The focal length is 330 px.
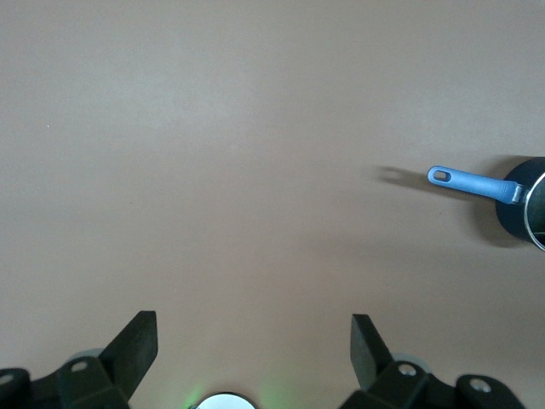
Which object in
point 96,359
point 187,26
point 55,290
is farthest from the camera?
point 55,290

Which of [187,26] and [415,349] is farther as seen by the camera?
[415,349]

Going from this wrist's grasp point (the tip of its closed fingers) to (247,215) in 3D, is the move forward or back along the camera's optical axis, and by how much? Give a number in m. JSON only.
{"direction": "forward", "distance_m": 0.474}

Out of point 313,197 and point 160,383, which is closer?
point 313,197

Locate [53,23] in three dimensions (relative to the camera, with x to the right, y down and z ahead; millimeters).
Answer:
(-393, -327, 580)

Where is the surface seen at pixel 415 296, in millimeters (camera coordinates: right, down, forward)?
(282, 177, 662)

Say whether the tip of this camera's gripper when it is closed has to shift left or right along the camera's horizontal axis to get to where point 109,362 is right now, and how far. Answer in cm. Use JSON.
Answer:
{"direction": "left", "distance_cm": 4.7}

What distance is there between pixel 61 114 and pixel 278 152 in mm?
411

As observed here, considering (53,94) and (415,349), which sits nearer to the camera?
(53,94)

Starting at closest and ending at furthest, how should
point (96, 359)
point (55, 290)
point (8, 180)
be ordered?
point (96, 359)
point (8, 180)
point (55, 290)

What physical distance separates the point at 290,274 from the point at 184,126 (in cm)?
35.0

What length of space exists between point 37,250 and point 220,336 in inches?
16.22

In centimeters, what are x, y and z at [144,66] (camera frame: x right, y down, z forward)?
(-23.5, -25.6, 59.0)

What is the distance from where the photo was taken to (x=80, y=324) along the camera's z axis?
0.692m

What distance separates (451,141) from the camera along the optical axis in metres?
0.603

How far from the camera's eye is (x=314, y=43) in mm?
577

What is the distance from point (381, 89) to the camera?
589 mm

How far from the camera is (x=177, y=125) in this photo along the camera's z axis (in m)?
0.609

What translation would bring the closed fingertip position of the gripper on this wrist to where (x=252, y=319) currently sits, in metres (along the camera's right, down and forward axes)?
(-0.036, 0.166, 0.515)

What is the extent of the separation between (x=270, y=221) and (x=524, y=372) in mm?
623

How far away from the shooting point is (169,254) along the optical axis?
2.156 feet

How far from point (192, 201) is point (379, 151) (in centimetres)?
36.4

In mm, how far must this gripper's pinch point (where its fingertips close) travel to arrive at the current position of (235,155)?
484

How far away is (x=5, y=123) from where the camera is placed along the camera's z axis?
2.017ft

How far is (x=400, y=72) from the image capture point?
0.583m

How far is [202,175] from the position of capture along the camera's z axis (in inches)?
24.61

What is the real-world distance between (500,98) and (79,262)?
861mm
